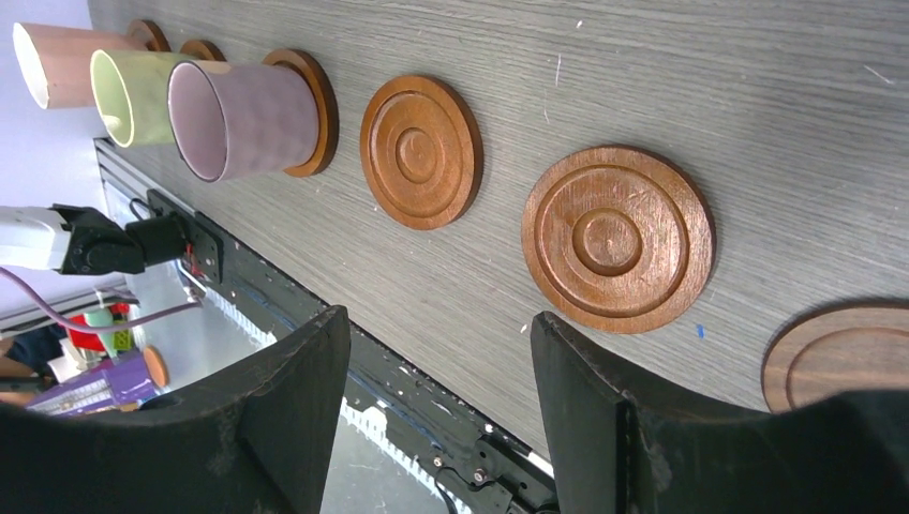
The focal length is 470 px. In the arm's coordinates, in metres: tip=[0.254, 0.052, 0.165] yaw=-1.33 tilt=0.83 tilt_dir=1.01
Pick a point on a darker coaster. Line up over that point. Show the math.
Darker coaster: pixel (616, 232)
Where the gripper would land: (603, 228)
Offset right in the image ≈ 0.008 m
Offset up in the image ≈ -0.001 m
Image right, in the arm's axes = (cos(yaw), sin(yaw)) = (cos(-1.33), sin(-1.33)) = (0.238, -0.971)
Image up, in the arm's axes = (-sin(yaw), cos(yaw)) = (0.971, 0.238)
Move = offset right × image right + offset up × image up = 0.008 × (0.238, -0.971) + (-0.001) × (0.971, 0.238) = (0.001, -0.008) m
Target = tip + move = (0.254, 0.052) + (0.001, -0.008) = (0.255, 0.044) m
Distance to move = √(0.001² + (-0.008)²) = 0.008 m
Already lined up (within 0.02 m)? 0.008 < 0.02, so yes
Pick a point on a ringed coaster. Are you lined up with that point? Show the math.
Ringed coaster: pixel (840, 352)
Where the gripper would land: (603, 228)
Offset right in the image ≈ 0.115 m
Offset up in the image ≈ -0.042 m
Image right, in the arm's axes = (cos(yaw), sin(yaw)) = (cos(-1.33), sin(-1.33)) = (0.238, -0.971)
Image up, in the arm's axes = (-sin(yaw), cos(yaw)) = (0.971, 0.238)
Move = offset right × image right + offset up × image up = 0.115 × (0.238, -0.971) + (-0.042) × (0.971, 0.238) = (-0.013, -0.122) m
Target = tip + move = (0.254, 0.052) + (-0.013, -0.122) = (0.241, -0.070) m
Distance to move = √((-0.013)² + (-0.122)²) = 0.123 m
Lined up (within 0.02 m)? 0.123 ≥ 0.02, so no
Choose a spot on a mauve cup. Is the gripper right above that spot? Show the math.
Mauve cup: pixel (244, 115)
Where the gripper would land: (603, 228)
Offset right in the image ≈ -0.242 m
Offset up in the image ≈ 0.063 m
Image right, in the arm's axes = (cos(yaw), sin(yaw)) = (cos(-1.33), sin(-1.33)) = (0.238, -0.971)
Image up, in the arm's axes = (-sin(yaw), cos(yaw)) = (0.971, 0.238)
Move = offset right × image right + offset up × image up = -0.242 × (0.238, -0.971) + 0.063 × (0.971, 0.238) = (0.004, 0.250) m
Target = tip + move = (0.254, 0.052) + (0.004, 0.250) = (0.258, 0.302) m
Distance to move = √(0.004² + 0.250²) = 0.250 m
Lined up (within 0.02 m)? 0.250 ≥ 0.02, so no
